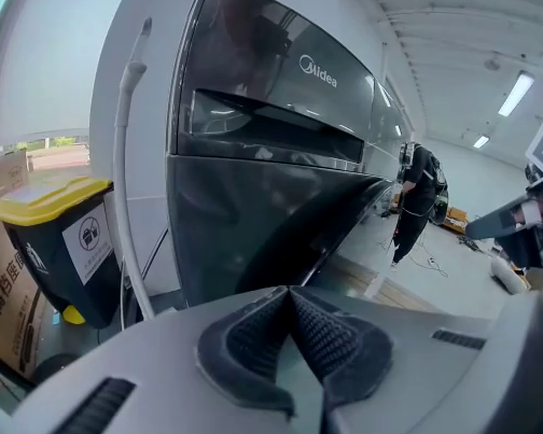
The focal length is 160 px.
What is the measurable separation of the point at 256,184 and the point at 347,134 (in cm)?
11.7

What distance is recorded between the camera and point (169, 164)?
0.090m

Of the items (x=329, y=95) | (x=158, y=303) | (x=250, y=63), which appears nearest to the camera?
(x=250, y=63)

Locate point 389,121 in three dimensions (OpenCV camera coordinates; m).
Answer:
(0.194, -0.159, 0.203)

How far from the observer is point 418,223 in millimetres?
1286

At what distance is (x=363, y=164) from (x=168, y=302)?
90.8 cm

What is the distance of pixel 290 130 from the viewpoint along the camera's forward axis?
4.78 inches

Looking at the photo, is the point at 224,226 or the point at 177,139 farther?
the point at 224,226

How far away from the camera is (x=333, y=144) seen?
15.1 centimetres

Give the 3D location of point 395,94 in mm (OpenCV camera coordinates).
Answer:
(2159, -2171, 1929)

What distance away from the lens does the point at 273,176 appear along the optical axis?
138mm

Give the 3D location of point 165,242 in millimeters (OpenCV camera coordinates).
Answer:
(-428, 107, 601)

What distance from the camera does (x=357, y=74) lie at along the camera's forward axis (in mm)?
126

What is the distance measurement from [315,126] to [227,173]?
0.088m

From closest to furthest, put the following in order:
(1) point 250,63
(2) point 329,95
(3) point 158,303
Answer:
(1) point 250,63 < (2) point 329,95 < (3) point 158,303

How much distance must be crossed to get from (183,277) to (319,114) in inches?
7.18

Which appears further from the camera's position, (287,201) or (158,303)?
(158,303)

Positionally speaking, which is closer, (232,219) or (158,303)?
(232,219)

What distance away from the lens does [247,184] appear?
0.122 metres

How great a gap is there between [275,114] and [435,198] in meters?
1.986

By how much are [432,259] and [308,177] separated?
3055mm

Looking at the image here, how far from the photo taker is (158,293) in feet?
2.160

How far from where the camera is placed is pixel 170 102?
7.7 cm
